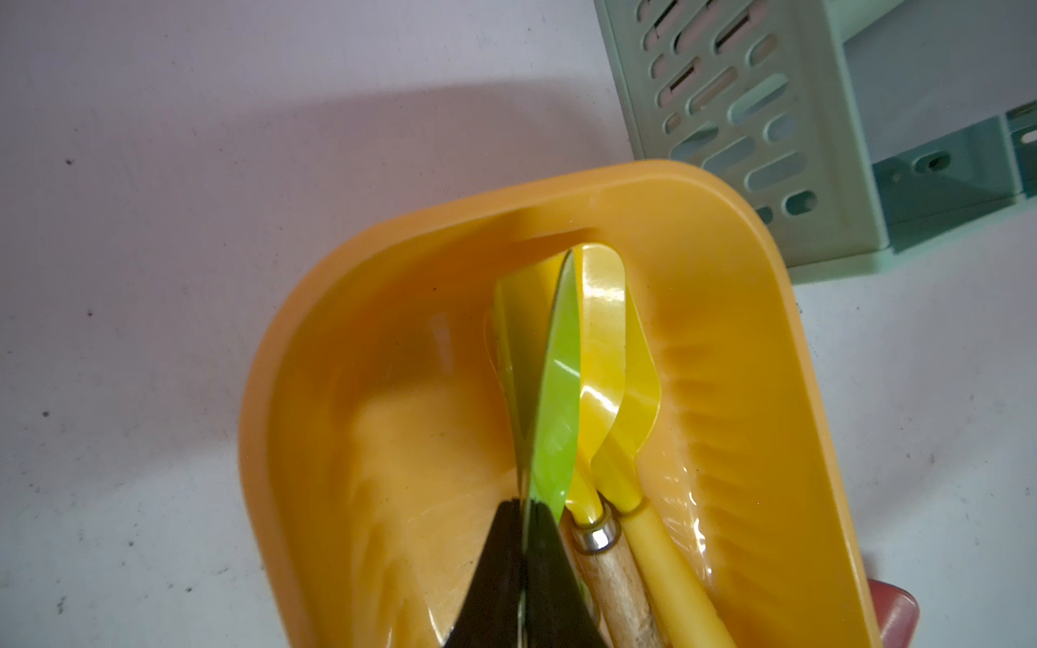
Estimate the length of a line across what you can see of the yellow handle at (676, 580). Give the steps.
Actual size ≈ 2.0 cm
Edges: (650, 595), (693, 571)
Apparent size = √((693 − 650)² + (595 − 571)²) = 49 px
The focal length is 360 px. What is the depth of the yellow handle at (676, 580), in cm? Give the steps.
Depth = focal length × actual size / apparent size = 360 × 2.0 / 49 = 14.7 cm
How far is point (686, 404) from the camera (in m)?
0.173
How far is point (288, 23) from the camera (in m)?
0.139
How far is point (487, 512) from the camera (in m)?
0.151
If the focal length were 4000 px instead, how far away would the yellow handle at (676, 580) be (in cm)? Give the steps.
Depth = focal length × actual size / apparent size = 4000 × 2.0 / 49 = 163.3 cm
